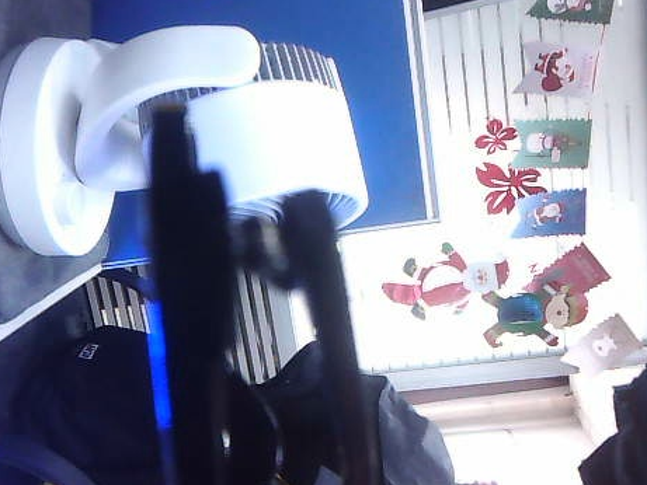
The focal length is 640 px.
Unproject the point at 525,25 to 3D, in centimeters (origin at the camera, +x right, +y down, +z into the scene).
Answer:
(61.7, -66.5, 197.5)

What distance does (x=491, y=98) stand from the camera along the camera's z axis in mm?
2023

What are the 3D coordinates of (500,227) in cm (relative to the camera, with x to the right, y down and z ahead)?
(56.7, -4.8, 208.2)

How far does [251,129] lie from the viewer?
19.86 inches

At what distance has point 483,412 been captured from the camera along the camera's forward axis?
374.9cm

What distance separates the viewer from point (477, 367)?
2178 mm

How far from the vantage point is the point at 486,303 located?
2.125 metres

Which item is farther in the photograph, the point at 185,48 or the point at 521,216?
the point at 521,216

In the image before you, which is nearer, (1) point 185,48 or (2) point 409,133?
(1) point 185,48

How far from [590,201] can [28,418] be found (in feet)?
5.671

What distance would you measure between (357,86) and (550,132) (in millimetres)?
1449

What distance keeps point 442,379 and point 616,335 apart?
57.1 centimetres

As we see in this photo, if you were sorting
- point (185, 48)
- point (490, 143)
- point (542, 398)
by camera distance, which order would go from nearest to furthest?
point (185, 48), point (490, 143), point (542, 398)

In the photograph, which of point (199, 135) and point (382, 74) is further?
point (382, 74)

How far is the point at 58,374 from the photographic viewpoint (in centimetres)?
114.4

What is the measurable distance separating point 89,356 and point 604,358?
5.478ft

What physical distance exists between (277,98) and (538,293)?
177.7 centimetres

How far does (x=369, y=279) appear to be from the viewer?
83.22 inches

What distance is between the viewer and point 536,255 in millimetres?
2095

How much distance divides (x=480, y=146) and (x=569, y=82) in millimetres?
324

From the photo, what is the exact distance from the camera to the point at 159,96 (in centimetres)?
52.5

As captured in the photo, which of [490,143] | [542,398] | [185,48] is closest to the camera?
[185,48]

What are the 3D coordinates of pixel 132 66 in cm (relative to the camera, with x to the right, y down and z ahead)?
(-15.5, -14.3, 50.7)
